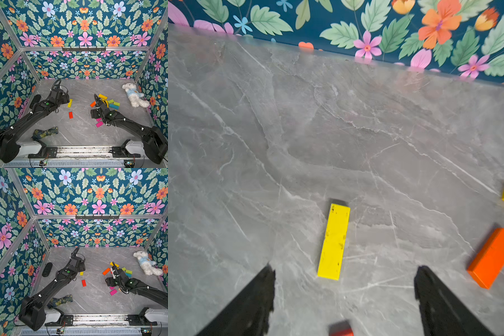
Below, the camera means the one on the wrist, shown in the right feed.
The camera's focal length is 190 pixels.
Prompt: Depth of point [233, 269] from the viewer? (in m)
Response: 0.251

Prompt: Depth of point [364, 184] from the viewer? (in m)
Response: 0.302

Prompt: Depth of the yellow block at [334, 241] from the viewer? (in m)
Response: 0.255

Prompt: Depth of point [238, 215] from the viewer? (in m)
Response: 0.274

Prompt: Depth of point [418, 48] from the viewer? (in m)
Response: 0.374

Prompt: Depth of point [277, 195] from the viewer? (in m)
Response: 0.287

